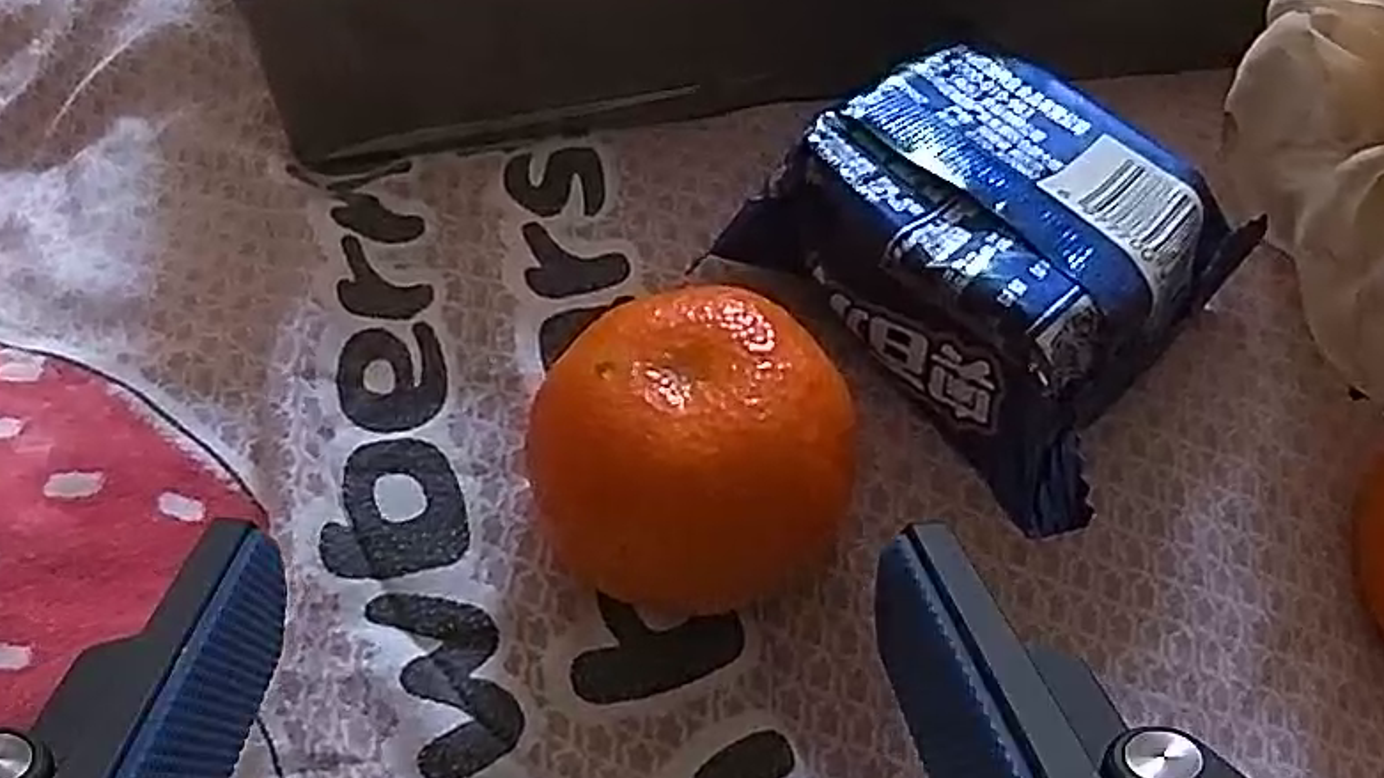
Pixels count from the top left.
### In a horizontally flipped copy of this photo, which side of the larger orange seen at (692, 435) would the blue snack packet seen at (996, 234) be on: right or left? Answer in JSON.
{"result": "left"}

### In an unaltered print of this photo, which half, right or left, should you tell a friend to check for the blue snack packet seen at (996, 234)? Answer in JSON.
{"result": "right"}

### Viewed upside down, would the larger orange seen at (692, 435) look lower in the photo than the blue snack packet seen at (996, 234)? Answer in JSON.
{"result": "no"}

